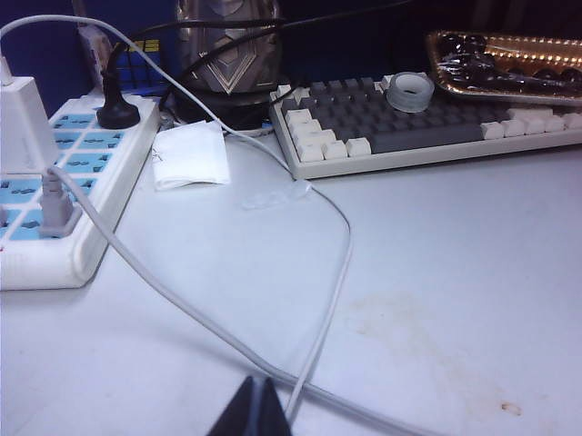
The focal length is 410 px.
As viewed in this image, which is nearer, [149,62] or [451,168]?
[451,168]

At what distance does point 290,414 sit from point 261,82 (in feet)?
1.208

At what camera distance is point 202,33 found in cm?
44.8

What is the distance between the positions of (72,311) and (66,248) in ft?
0.134

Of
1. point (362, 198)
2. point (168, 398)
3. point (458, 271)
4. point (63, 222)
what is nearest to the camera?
point (168, 398)

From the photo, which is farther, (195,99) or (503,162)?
(195,99)

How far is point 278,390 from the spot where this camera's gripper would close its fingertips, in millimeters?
144

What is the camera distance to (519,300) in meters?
0.283

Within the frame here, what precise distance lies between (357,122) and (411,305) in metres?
0.214

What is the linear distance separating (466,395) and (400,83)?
1.047ft

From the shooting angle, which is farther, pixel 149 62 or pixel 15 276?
pixel 149 62

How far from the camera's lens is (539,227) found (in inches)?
13.71

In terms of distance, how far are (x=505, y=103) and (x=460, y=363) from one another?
316 millimetres

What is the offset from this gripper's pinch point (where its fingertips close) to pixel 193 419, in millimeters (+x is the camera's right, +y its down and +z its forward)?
(-45, 66, 120)

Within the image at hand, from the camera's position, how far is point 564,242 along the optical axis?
33.2cm

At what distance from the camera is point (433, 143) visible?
411mm

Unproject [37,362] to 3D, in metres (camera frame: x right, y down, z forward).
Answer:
(-0.151, 0.083, 0.239)

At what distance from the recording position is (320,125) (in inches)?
16.56

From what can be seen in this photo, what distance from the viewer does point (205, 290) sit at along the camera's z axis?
28.6cm

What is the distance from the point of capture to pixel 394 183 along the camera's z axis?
1.309 feet

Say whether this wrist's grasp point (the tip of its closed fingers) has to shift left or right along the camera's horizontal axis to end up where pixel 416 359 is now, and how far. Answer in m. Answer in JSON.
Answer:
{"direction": "right", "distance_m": 0.079}

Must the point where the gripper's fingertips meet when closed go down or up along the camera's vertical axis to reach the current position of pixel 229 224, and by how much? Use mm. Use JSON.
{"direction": "up", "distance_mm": 33}

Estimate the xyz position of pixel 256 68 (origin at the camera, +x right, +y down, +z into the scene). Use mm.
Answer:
(-47, -170, 466)

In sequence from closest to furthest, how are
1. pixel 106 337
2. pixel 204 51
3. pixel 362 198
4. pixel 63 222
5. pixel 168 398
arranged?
pixel 168 398 → pixel 106 337 → pixel 63 222 → pixel 362 198 → pixel 204 51

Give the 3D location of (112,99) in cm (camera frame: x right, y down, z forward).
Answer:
(-18.4, -11.8, 41.0)

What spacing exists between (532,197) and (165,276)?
32.9 centimetres

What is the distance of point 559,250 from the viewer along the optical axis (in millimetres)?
325
